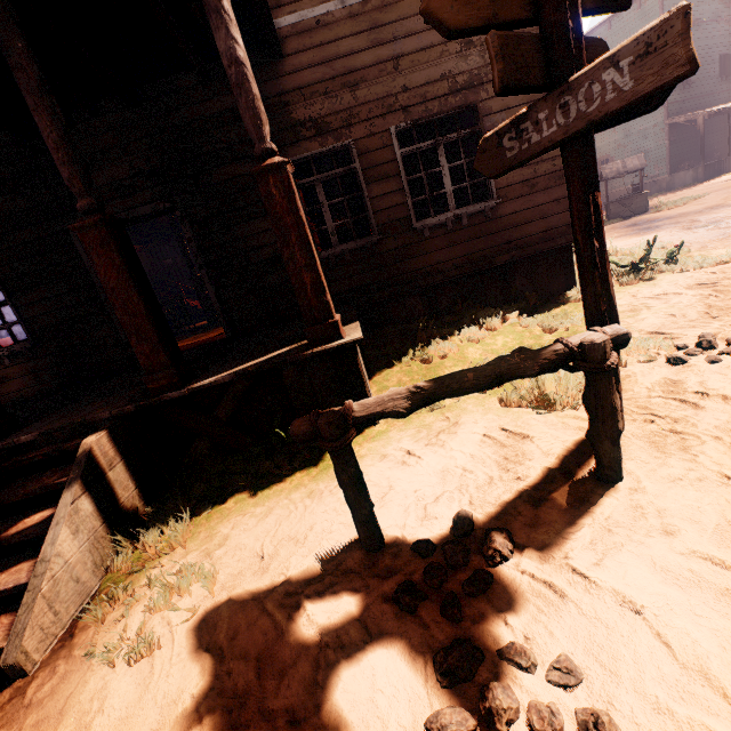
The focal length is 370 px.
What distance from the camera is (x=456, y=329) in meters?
5.18

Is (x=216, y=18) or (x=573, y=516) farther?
(x=216, y=18)

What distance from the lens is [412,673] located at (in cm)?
155

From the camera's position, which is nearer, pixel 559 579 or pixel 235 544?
pixel 559 579

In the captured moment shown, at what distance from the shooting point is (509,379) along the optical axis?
208 centimetres

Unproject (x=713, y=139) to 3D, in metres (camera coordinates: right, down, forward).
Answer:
(23.27, -15.09, 24.45)

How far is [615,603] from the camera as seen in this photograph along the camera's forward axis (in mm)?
1580

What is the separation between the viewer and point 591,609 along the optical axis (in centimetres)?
158

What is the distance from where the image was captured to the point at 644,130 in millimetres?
23656

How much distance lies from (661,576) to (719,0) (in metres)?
37.6

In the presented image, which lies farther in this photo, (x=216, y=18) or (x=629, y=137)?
(x=629, y=137)

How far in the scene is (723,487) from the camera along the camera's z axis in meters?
1.96

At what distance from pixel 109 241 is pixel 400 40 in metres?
5.00

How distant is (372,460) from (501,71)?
274cm

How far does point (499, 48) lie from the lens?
1803 mm

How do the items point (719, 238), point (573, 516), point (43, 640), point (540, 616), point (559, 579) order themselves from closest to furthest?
point (540, 616) → point (559, 579) → point (573, 516) → point (43, 640) → point (719, 238)

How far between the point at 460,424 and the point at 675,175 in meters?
29.9

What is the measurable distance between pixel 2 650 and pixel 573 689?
10.1 feet

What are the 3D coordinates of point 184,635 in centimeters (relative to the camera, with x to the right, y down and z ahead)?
(-101, 151, 204)

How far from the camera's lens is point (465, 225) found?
6039mm

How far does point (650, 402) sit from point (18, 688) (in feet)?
14.7

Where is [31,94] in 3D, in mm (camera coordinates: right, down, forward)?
(-2708, -2199, 2963)

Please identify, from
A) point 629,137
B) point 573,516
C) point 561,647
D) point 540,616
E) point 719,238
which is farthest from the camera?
point 629,137
